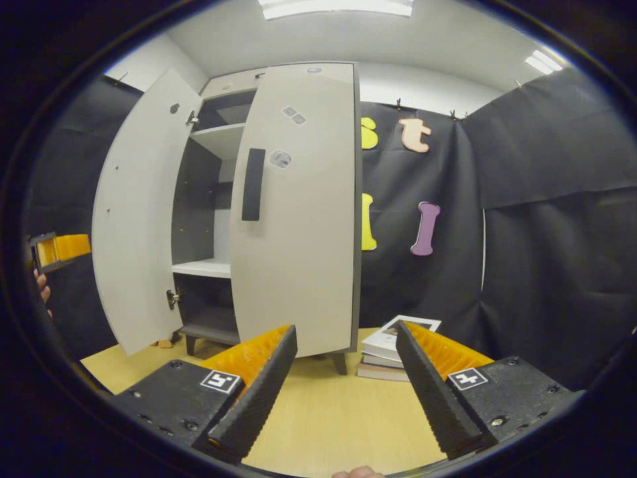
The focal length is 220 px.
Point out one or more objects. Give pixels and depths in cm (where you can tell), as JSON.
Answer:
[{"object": "dark bar handle", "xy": [253, 184], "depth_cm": 40.5}, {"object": "grey cabinet", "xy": [286, 199], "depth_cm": 43.5}, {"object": "pale wood-grain table", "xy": [339, 411]}]

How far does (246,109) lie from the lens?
0.579 metres

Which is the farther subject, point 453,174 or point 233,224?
point 453,174

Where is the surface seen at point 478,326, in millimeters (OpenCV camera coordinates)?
(877, 555, 843)

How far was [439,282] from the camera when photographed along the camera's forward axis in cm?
91.6

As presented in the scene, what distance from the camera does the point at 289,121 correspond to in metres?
0.427

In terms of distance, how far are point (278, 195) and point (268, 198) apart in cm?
2.2

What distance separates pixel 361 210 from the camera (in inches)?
17.90

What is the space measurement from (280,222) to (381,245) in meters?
0.610

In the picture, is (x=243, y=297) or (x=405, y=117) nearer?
(x=243, y=297)

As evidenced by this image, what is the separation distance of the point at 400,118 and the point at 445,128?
0.277 m

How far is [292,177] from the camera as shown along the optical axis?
434 mm

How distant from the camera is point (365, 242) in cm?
92.0

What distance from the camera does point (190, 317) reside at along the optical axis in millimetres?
549

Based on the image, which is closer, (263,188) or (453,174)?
(263,188)

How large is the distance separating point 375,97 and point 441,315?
1463 mm

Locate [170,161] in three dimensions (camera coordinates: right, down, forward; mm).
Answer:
(-397, -230, 425)

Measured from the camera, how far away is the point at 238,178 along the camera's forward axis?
41.3 cm
